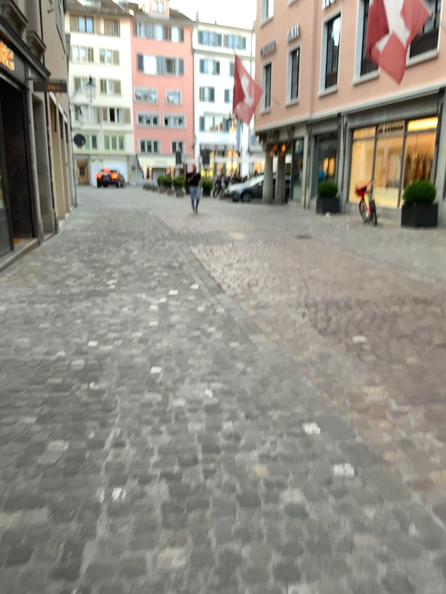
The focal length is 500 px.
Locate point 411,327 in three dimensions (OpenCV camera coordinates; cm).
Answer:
(164, 32, 430)

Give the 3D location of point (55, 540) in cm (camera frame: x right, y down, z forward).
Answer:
(-59, 89, 177)

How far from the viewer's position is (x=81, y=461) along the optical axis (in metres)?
2.27

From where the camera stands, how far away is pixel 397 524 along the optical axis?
75.5 inches

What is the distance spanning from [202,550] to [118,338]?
7.96ft

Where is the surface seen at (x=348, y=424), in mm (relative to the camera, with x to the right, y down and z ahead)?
(683, 726, 2686)

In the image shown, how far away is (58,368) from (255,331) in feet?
5.51

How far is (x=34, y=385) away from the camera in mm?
3086

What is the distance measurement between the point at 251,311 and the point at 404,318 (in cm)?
143

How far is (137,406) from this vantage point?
2848 millimetres

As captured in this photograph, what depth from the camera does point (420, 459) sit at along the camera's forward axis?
234cm

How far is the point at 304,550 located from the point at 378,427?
3.46 feet

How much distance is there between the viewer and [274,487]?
6.98 ft

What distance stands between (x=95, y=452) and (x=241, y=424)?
77 cm

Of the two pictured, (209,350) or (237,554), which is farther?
(209,350)

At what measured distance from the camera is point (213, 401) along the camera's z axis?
2.93 metres

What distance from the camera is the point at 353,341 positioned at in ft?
13.2

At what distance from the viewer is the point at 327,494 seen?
6.88 ft

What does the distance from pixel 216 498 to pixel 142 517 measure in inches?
12.2
